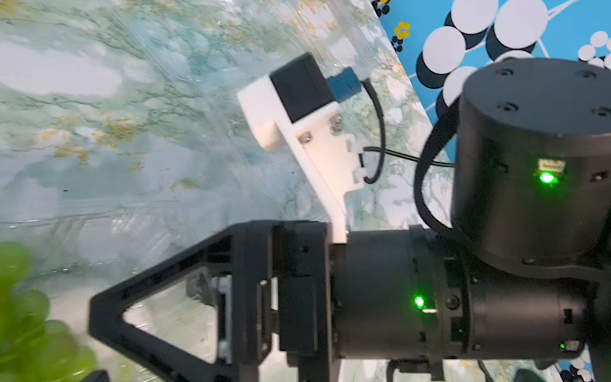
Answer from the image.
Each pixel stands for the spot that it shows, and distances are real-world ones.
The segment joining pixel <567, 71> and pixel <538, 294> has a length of 8.0cm.
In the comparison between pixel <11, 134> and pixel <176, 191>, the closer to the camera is pixel <11, 134>.
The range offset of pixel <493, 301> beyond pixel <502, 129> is 3.5cm.
